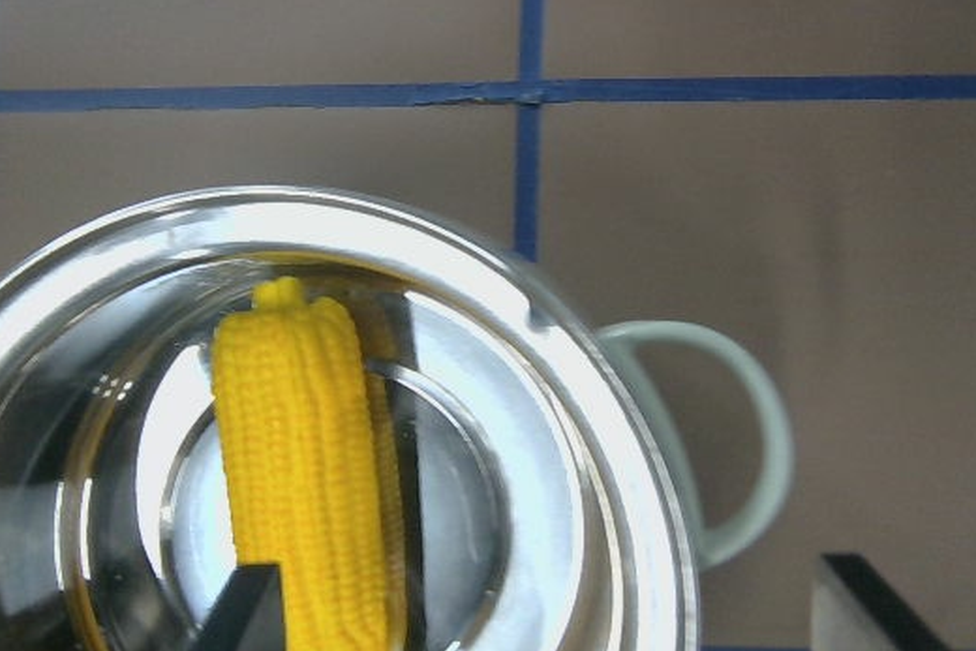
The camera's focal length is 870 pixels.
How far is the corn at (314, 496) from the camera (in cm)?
28.2
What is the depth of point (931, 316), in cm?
35.8
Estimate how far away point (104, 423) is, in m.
0.318
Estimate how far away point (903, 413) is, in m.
0.358
